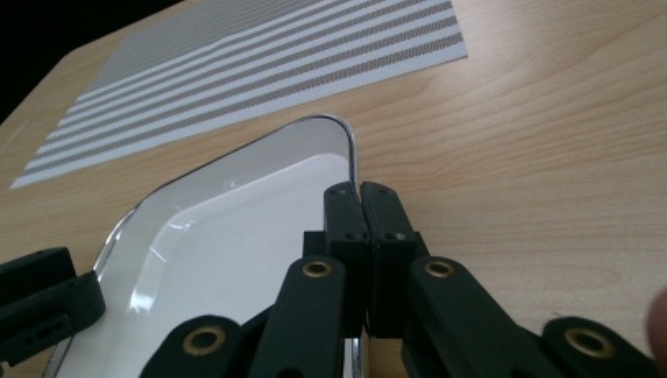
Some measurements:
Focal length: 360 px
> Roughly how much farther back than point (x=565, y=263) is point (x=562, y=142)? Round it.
3cm
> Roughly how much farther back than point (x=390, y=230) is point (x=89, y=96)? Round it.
36cm
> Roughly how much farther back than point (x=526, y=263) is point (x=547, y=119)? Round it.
3cm
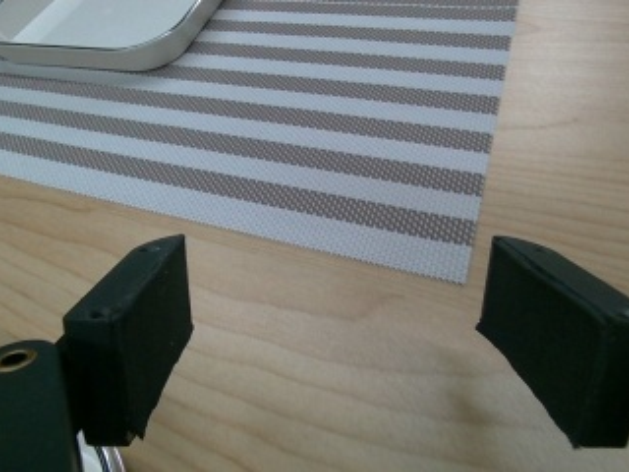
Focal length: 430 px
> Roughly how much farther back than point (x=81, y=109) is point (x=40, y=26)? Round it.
6cm
